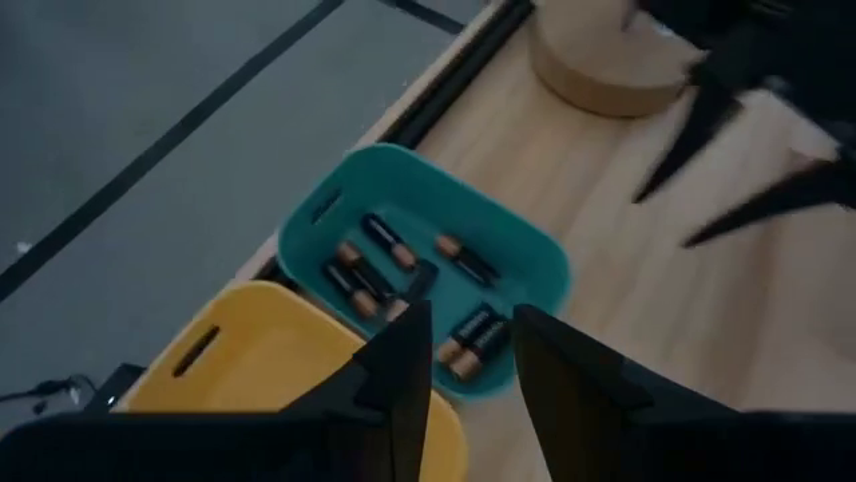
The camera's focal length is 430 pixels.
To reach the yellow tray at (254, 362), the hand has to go left.
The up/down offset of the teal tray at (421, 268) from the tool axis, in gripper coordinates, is 6 centimetres down.
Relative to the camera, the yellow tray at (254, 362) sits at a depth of 26 centimetres.
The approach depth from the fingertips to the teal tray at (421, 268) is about 17 centimetres.
